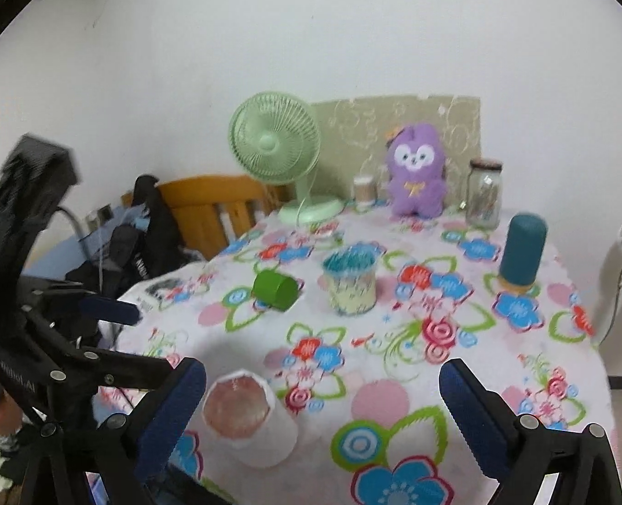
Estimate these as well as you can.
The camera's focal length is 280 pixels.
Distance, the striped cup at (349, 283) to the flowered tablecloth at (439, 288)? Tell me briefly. Looks like 5.8 inches.
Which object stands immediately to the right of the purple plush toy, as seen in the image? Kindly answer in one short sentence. A clear jar with a brown lid stands immediately to the right of the purple plush toy.
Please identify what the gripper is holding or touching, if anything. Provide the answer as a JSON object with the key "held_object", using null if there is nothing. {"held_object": null}
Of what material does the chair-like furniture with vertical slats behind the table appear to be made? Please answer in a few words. Varnished wood
